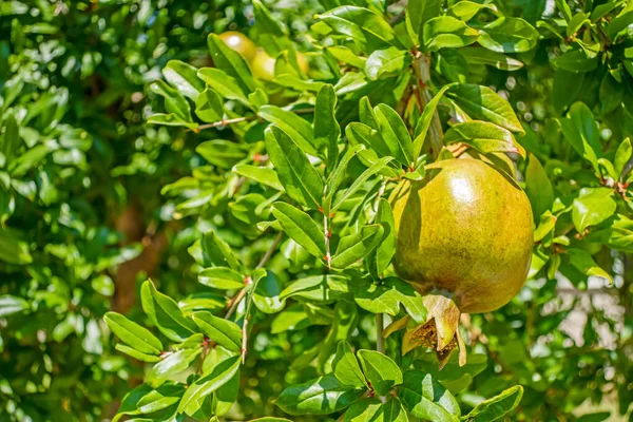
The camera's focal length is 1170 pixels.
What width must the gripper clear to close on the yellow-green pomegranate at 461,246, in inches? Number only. 2.8
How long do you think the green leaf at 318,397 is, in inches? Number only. 1.9
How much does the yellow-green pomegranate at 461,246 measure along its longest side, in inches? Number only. 4.3
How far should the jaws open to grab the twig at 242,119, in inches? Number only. 0.1
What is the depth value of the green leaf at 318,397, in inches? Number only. 24.7
